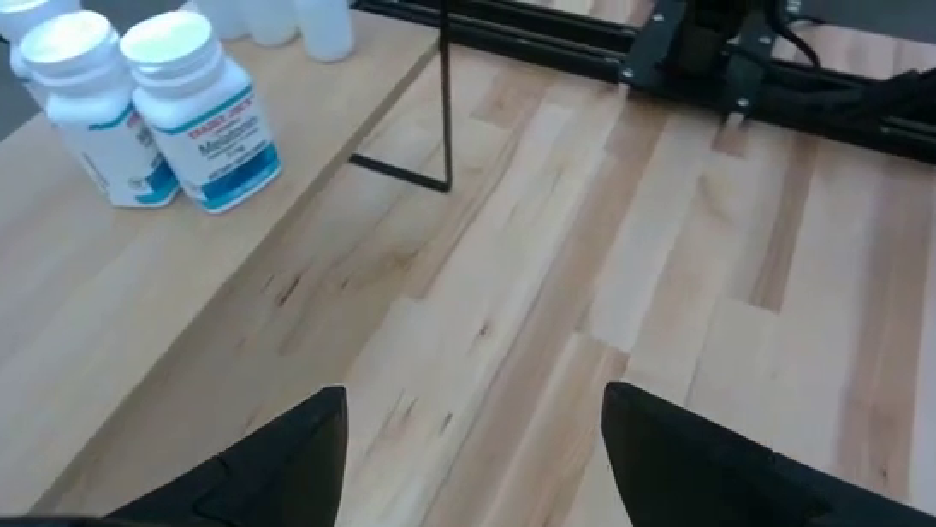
To extend this photo's scene beyond the gripper, continuing away from the small bottle near (x=324, y=43), should I add canvas on the right or left edge? right
Measuring the small bottle near (x=324, y=43)'s sideways offset from the gripper along the camera's left-to-right axis, is it positive or negative? negative
